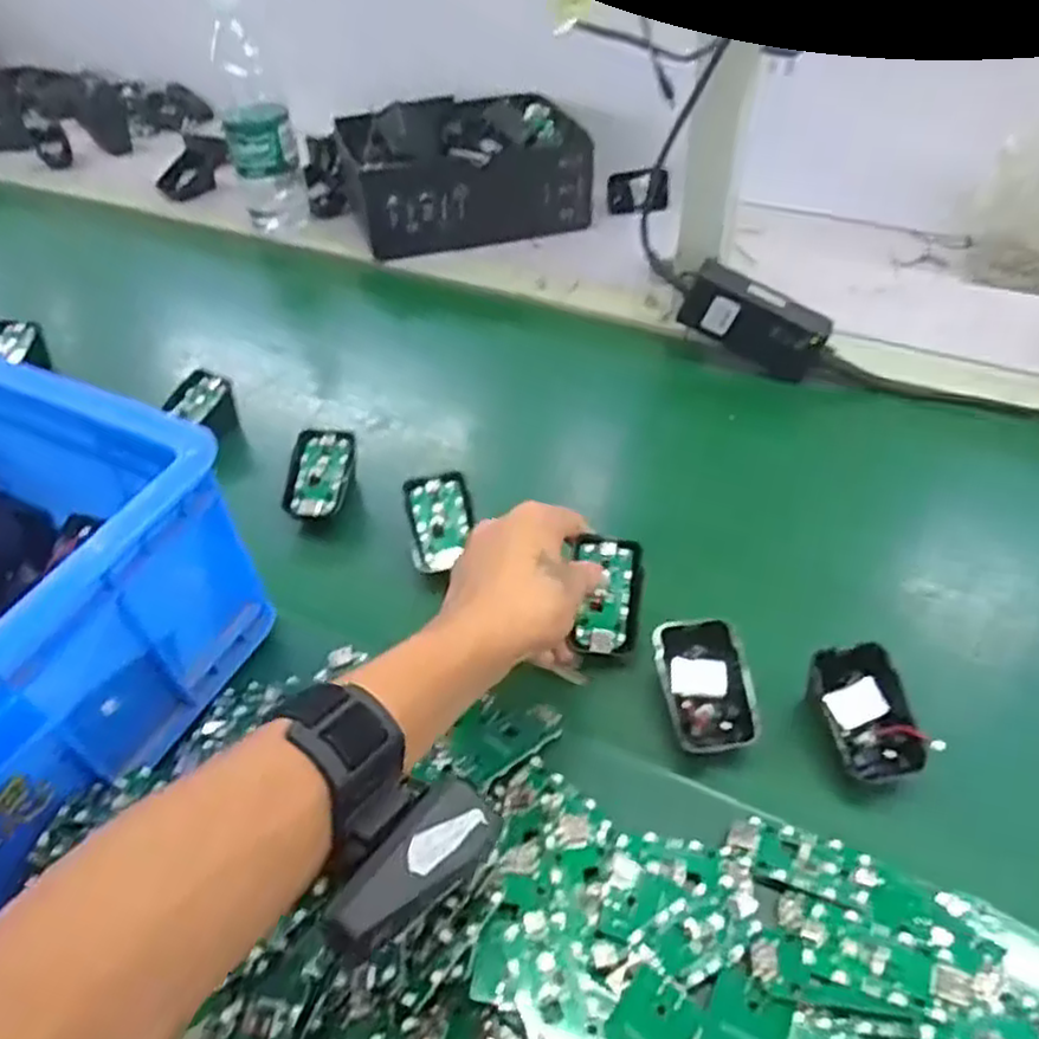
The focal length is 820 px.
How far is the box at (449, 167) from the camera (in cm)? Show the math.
Endpoints: (345, 186), (593, 148)
Physical span ≈ 27.1 cm
Span in the image = √((593 − 345)² + (186 − 148)²) = 251 px
Distance = focal length × physical span ÷ span in the image = 820 × 27.1 ÷ 251 = 88.5 cm
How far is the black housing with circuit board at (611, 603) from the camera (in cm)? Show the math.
Endpoints: (607, 537), (606, 658)
Physical span ≈ 7.2 cm
Span in the image = √((607 − 606)² + (658 − 537)²) = 121 px
Distance = focal length × physical span ÷ span in the image = 820 × 7.2 ÷ 121 = 48.8 cm
